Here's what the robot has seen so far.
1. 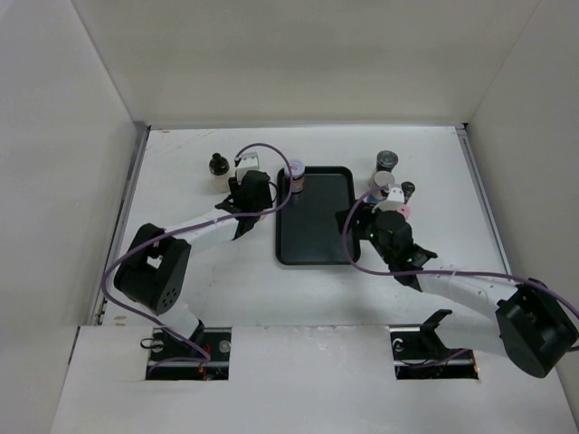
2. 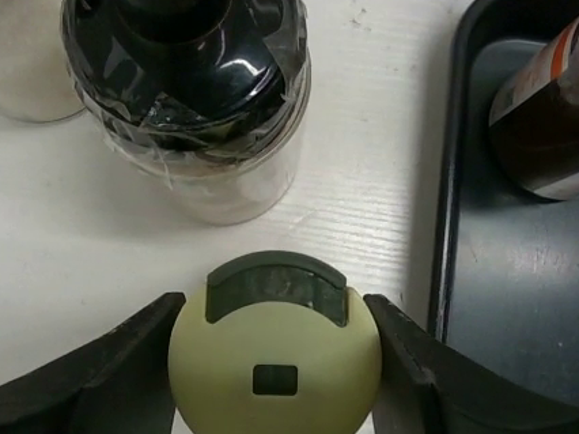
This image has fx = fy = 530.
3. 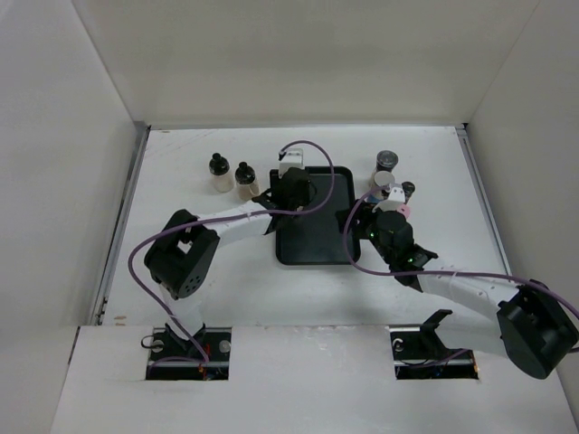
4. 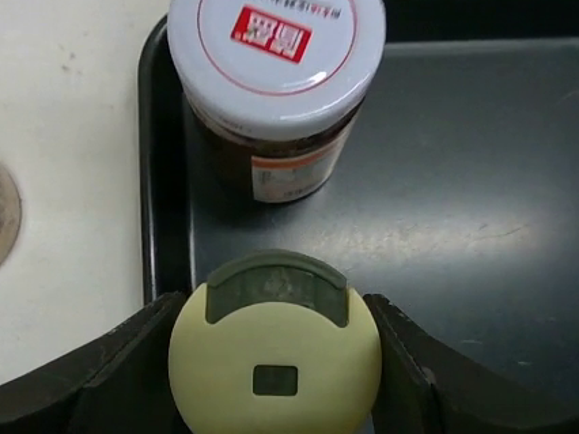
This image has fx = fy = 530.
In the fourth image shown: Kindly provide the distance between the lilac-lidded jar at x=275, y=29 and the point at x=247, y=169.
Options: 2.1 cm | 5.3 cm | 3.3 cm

5.3 cm

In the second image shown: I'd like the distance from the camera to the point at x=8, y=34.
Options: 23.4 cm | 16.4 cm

16.4 cm

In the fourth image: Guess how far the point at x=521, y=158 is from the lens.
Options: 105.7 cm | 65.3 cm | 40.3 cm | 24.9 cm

24.9 cm

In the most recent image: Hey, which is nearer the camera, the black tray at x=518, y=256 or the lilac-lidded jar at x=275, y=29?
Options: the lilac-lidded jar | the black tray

the lilac-lidded jar

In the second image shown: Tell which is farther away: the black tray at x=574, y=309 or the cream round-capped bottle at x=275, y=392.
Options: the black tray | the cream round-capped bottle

the black tray

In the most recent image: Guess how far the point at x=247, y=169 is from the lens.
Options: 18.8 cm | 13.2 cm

18.8 cm

